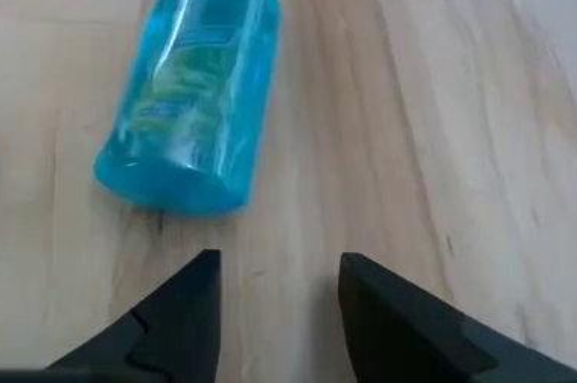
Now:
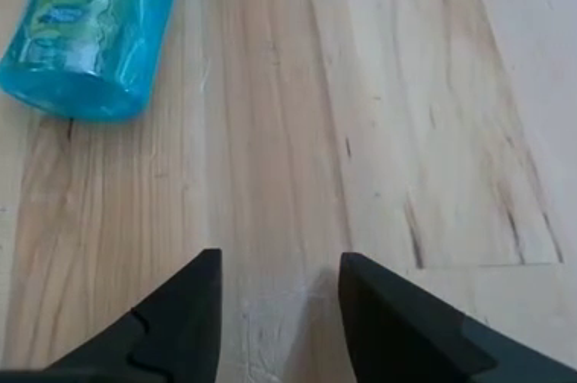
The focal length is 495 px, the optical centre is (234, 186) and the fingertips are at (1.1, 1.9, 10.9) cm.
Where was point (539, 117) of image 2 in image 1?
out of view
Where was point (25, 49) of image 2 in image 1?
[124, 141]
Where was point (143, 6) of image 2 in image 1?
[240, 98]
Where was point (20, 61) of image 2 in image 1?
[119, 153]
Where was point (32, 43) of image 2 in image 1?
[132, 135]
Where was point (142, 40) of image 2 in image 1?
[239, 132]
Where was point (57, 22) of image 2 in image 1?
[157, 114]
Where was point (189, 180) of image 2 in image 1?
[287, 279]
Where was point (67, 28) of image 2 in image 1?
[168, 120]
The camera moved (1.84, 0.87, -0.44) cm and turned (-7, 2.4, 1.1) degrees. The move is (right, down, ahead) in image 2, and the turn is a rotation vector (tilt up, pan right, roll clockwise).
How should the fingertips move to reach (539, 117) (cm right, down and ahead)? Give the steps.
Same point in image 1: out of view, so can't triangulate
Depth ≈ 13.8 cm
Right of the camera = (x - centre x) * depth / focal length = (539 - 234) * 13.8 / 495 = 8.5 cm
Down from the camera = (y - centre y) * depth / focal length = (117 - 186) * 13.8 / 495 = -1.9 cm
From the fingertips = (right, down, depth) - fingertips = (8.5, -1.9, 13.8) - (1.1, 1.9, 10.9) = (7.4, -3.8, 2.9) cm
Is that point where the fingertips would close? no
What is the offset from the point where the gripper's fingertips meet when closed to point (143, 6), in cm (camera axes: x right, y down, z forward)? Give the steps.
Same point in image 1: (240, 98)
Lens distortion: small
With the camera's turn undone = (240, 98) rotated by (7, -2.4, -1.1) degrees = (217, 34)
Disparity in x = 217 - 143 = 74 px
Pixels from centre = 217 - 234 = -17 px
Depth = (focal length * move right - pixels from centre * move ahead) / disparity = (495 * 1.84 - (-17) * (-0.44)) / 74 = (910.8 - 7.48) / 74 = 903.32 / 74 = 12.2 cm
Right of the camera = (x - centre x) * depth / focal length = (143 - 234) * 12.2 / 495 = -2.2 cm
Down from the camera = (y - centre y) * depth / focal length = (6 - 186) * 12.2 / 495 = -4.4 cm
From the fingertips = (right, down, depth) - fingertips = (-2.2, -4.4, 12.2) - (1.1, 1.9, 10.9) = (-3.3, -6.3, 1.3) cm
Is that point where the fingertips would close? no
